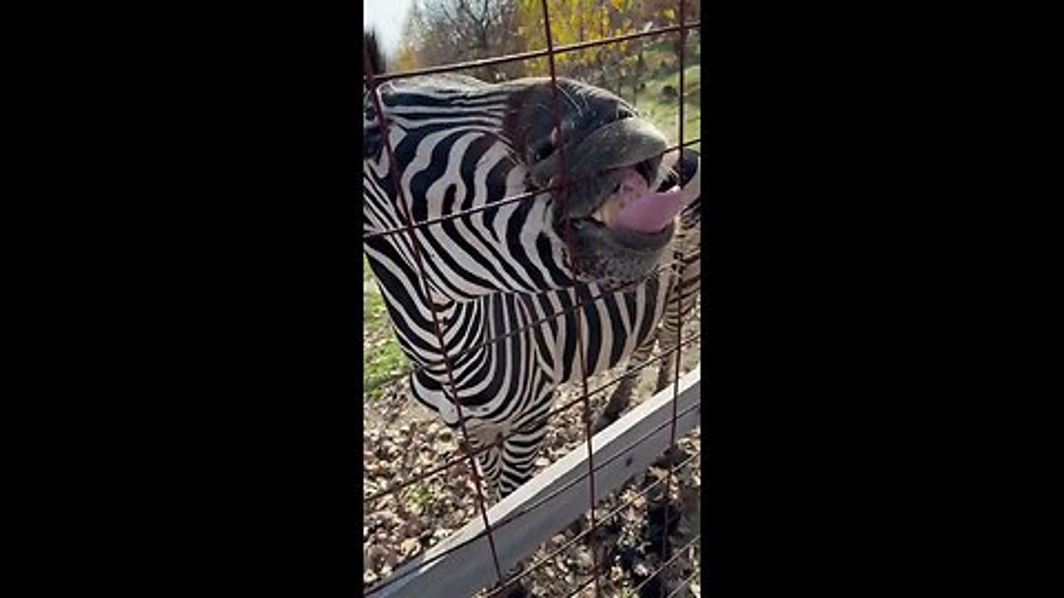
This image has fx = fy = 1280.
How far into the scene is the zebra at 519,253, counting from the camera in meters? Digits only. Answer: 2.83
